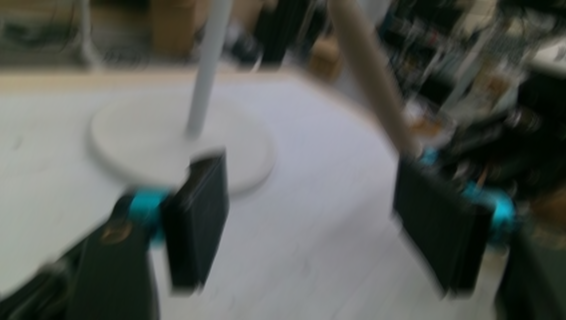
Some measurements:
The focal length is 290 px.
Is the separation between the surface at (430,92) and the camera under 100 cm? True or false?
False
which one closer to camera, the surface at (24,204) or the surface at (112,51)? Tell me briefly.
The surface at (24,204) is closer.
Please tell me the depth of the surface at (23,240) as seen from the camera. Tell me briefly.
Maybe 19.8 cm.
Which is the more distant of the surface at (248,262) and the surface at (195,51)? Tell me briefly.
The surface at (195,51) sits farther back.
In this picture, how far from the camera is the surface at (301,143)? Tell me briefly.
It's 43.5 cm away.
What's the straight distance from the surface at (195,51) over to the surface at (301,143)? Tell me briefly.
Close to 222.5 cm.
